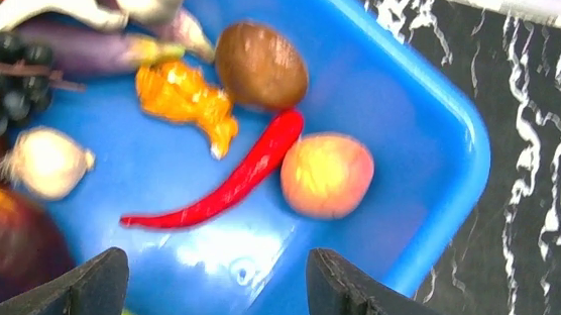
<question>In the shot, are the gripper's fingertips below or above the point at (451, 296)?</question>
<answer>above</answer>
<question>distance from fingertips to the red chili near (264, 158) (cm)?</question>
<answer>19.1cm</answer>
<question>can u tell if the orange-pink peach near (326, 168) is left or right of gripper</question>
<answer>right</answer>
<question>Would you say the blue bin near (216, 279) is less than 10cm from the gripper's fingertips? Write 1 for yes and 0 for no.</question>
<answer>0</answer>
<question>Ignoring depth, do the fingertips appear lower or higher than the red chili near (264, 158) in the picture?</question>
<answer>lower</answer>
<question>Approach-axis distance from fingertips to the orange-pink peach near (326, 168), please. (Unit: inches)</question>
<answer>5.1in</answer>
